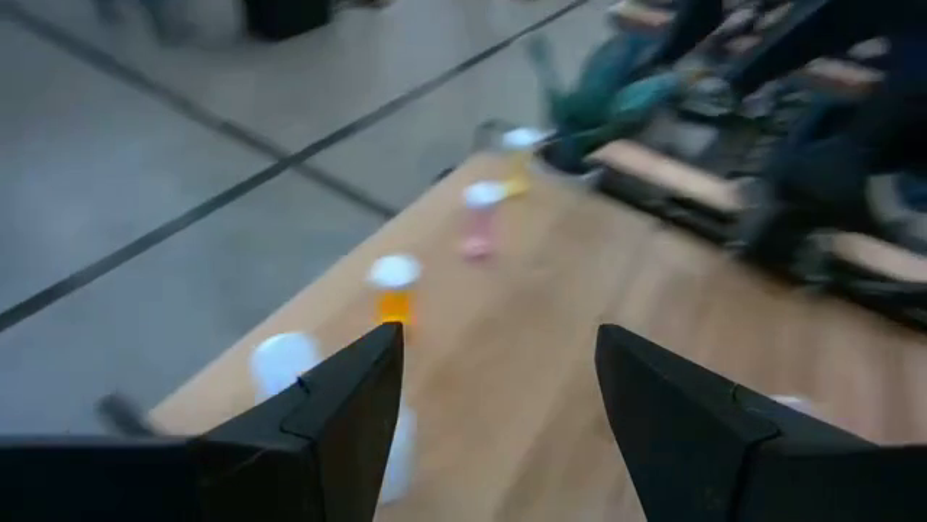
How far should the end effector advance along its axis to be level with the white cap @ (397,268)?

~0.173 meters

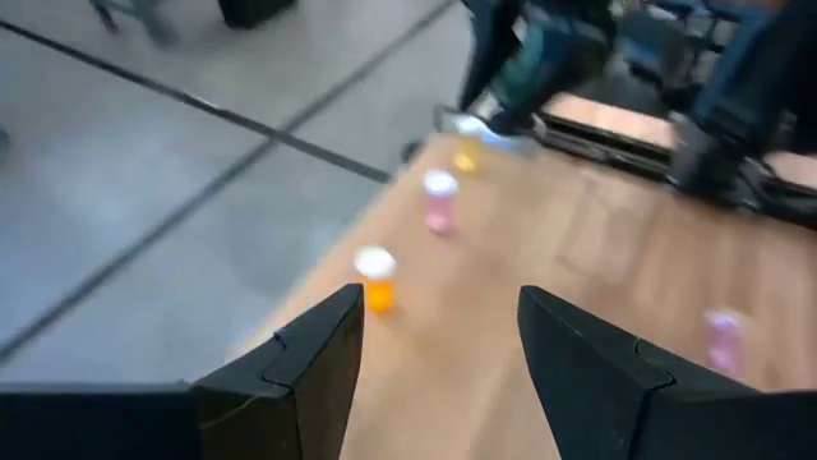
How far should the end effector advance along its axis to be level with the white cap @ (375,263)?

~0.195 meters

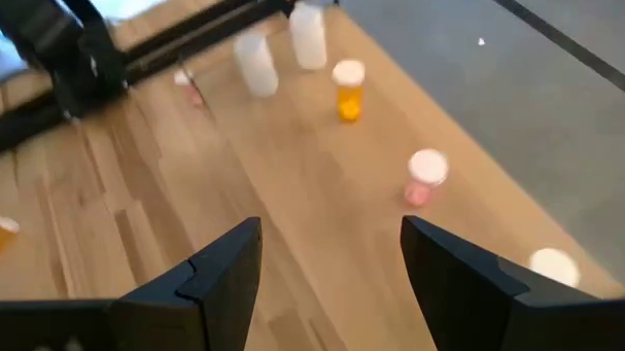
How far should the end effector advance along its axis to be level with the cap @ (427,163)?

~0.129 meters

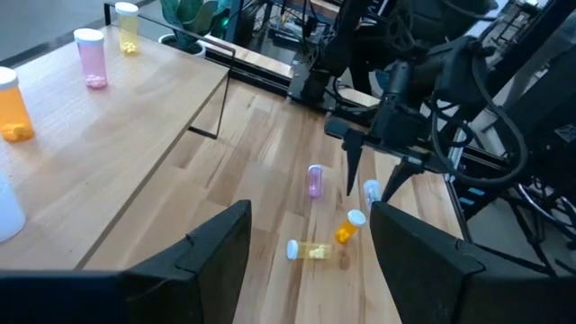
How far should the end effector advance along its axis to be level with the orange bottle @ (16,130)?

~0.153 meters

